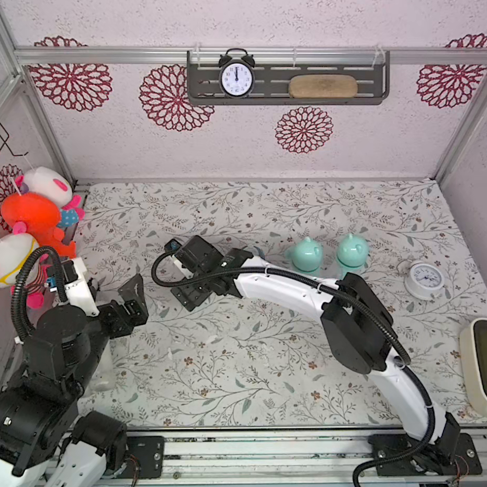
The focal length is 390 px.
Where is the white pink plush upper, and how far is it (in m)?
(49, 183), 0.955 m
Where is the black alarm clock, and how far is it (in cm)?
(237, 77), 91.2 cm
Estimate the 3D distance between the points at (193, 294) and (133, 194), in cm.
50.1
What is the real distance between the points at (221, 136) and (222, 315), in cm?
52.2
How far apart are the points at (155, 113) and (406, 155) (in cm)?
77.5
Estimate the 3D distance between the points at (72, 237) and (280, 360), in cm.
66.5
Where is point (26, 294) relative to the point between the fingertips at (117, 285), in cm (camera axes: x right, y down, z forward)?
-8.4, -1.2, -14.1
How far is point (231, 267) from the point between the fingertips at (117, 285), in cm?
20.2
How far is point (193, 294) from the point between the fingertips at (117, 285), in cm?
20.3
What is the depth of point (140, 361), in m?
0.882
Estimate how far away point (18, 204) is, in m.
0.902
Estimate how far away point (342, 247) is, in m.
0.873
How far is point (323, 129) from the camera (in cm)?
115.2
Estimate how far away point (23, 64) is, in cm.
95.4
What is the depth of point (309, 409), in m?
0.817
